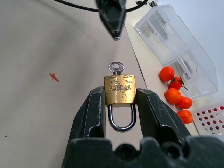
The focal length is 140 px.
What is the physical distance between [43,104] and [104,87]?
3.88 inches

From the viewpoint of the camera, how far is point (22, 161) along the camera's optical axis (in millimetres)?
128

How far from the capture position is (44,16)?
0.225 m

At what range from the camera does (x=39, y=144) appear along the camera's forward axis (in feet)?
0.468

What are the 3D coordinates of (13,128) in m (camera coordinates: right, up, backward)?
(-0.097, -0.045, -0.135)

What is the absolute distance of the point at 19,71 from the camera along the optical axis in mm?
163

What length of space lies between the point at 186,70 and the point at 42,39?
0.380m

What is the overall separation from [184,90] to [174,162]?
427mm

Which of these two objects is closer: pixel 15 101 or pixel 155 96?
pixel 155 96

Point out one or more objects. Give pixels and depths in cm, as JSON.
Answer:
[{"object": "small silver key", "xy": [116, 66], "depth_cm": 11.5}, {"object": "brass padlock", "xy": [120, 89], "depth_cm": 9.8}]

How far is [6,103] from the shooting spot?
14.1 cm

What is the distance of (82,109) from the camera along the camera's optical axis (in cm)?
7.3

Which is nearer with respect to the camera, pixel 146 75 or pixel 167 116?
pixel 167 116

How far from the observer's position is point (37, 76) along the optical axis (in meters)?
0.173

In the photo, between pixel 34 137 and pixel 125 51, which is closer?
pixel 34 137

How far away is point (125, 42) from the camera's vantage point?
0.357 m

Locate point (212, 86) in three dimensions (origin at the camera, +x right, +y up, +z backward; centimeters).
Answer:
(28.5, -0.6, -38.6)

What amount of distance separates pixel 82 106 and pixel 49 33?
187 millimetres
